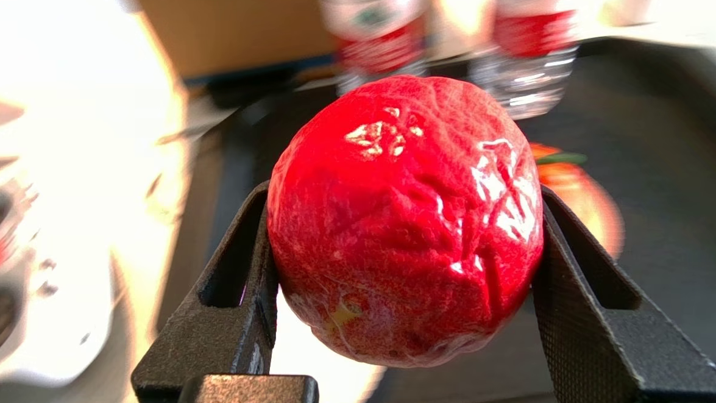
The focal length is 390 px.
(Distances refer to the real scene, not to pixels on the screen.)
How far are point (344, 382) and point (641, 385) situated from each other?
184 millimetres

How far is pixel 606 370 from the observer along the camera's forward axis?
0.232ft

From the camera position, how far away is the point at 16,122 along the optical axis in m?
0.452

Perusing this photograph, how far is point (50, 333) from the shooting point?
0.716 ft

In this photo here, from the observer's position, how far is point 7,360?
0.685ft

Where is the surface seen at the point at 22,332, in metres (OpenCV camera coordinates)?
(-0.180, 0.070, 0.215)

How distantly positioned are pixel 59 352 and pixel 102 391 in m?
0.045

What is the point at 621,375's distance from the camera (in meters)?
0.066

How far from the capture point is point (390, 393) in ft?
0.709

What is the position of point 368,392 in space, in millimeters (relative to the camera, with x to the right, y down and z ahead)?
(5, 106, 218)

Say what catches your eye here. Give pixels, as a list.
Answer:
- dark tray [679, 165]
- shiny red apple [405, 238]

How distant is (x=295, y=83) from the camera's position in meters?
0.408

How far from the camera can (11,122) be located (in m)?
0.450
